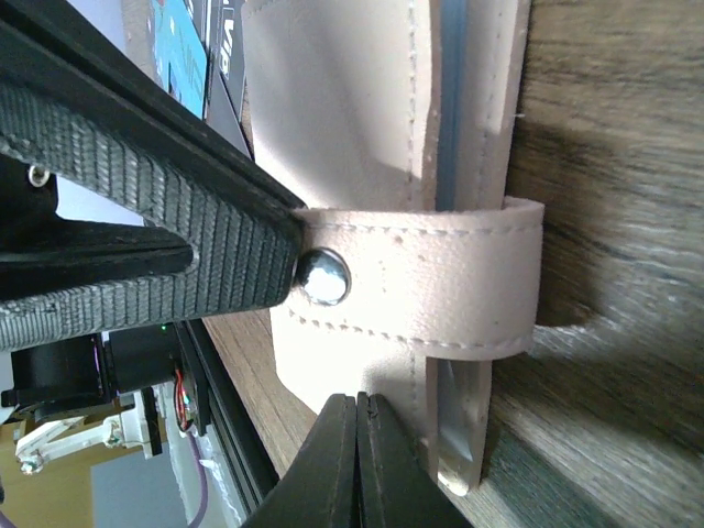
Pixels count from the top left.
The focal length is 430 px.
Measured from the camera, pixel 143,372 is 41 centimeters away.
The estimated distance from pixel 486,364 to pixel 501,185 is 3 centimeters.
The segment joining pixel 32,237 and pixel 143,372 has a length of 37 centimeters.
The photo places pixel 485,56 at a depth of 7 centimeters.
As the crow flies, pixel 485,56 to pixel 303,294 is 5 centimeters.
